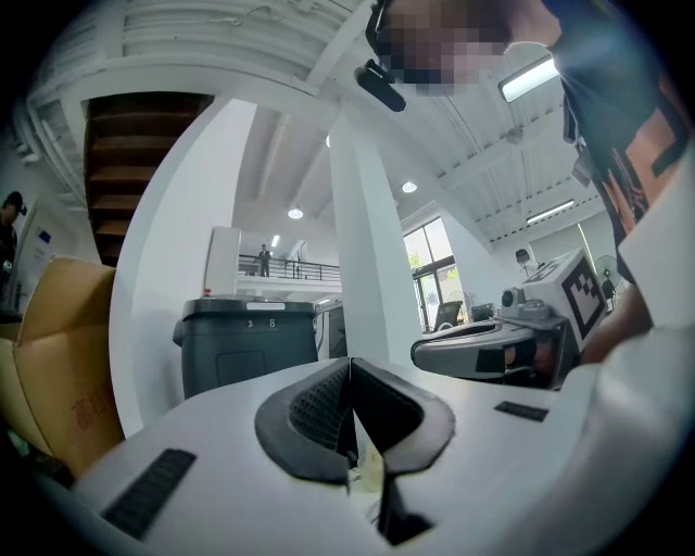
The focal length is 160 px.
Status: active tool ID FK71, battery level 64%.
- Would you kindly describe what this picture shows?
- A fisheye view from a gripper shows a bright white room with a high ceiling, a dark lidded bin, a cardboard box, wooden stairs, a person leaning in close with their face blurred, and other people in the background.
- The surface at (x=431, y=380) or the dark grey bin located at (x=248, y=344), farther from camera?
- the dark grey bin located at (x=248, y=344)
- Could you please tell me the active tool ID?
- FK71
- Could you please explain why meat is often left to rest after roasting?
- Resting lets the meat hold on to more of its juices when it is sliced.
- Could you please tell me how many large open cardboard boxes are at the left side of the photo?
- There is one large open cardboard box on the left.
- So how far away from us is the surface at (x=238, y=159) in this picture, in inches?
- 47 inches
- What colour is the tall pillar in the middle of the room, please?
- White
